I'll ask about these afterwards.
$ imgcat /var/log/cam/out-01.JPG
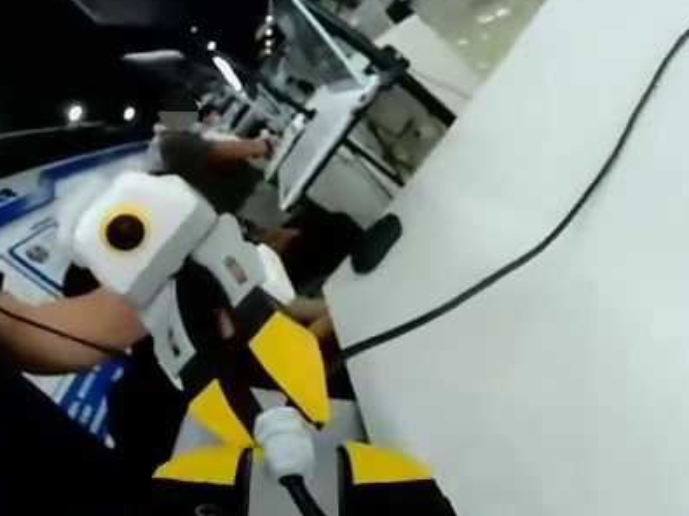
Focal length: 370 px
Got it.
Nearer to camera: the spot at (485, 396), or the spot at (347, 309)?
The spot at (485, 396)
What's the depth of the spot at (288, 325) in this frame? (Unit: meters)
0.153 metres
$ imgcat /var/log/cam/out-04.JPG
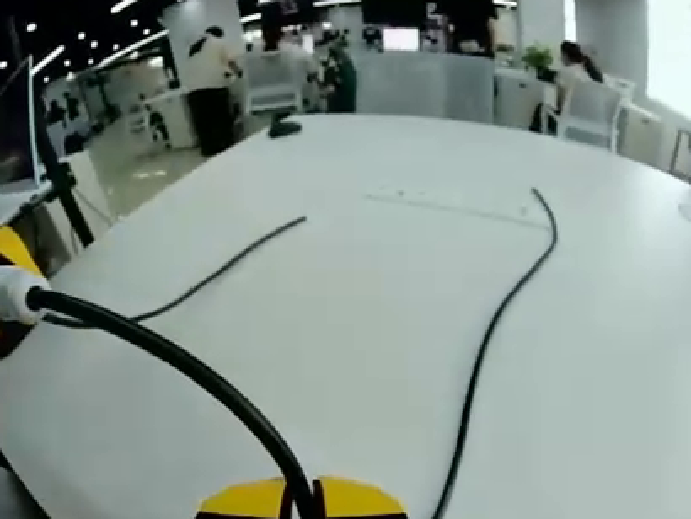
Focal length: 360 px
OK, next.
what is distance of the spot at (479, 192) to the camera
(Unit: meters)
0.573 metres
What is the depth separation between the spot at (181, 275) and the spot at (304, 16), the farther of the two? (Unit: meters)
2.510 metres
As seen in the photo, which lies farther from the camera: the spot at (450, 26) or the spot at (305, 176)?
The spot at (450, 26)
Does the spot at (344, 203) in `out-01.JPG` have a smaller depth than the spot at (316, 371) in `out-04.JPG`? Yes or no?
No
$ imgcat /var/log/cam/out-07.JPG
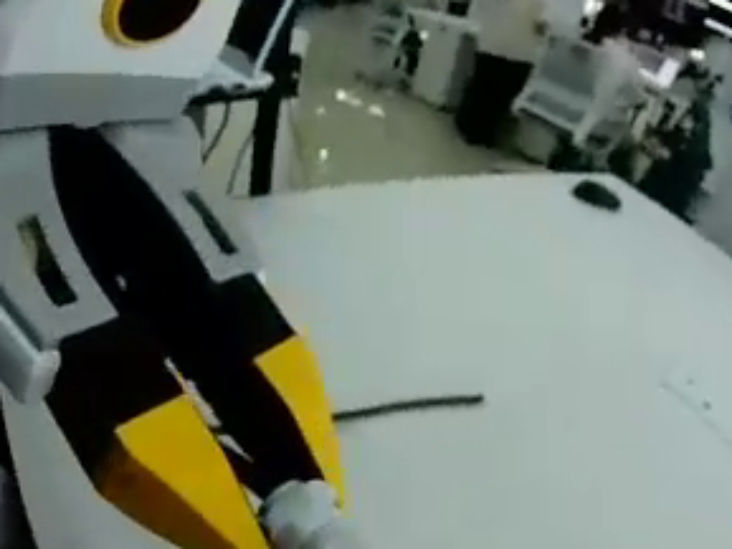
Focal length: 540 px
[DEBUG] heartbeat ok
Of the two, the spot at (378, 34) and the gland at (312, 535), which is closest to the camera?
The gland at (312, 535)
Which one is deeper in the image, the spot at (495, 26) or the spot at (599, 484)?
The spot at (495, 26)
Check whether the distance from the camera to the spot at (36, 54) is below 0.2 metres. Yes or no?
Yes
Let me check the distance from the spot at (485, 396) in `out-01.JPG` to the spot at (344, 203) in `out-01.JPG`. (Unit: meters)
1.674 metres
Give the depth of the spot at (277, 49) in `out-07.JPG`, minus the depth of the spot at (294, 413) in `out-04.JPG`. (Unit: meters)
0.424 metres
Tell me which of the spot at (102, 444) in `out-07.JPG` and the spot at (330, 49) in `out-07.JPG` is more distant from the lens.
The spot at (330, 49) in `out-07.JPG`
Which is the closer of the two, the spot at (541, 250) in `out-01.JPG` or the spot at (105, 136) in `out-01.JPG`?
The spot at (541, 250) in `out-01.JPG`
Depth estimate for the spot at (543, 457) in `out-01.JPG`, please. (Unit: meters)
0.189 metres
